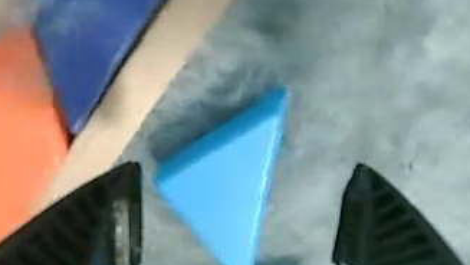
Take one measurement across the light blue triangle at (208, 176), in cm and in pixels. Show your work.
True span: about 2.5 cm
Endpoints: (157, 166), (269, 189)
Apparent span = sqrt((269 - 157)^2 + (189 - 166)^2) = 114 px
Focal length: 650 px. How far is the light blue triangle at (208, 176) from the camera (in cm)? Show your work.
Distance from the camera = focal length * true span / apparent span = 650 * 2.5 / 114 = 14.3 cm
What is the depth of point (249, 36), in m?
0.14
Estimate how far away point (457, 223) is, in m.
0.15
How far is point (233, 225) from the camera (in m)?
0.14
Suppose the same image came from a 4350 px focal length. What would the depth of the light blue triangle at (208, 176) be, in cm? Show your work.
Distance from the camera = focal length * true span / apparent span = 4350 * 2.5 / 114 = 95.4 cm
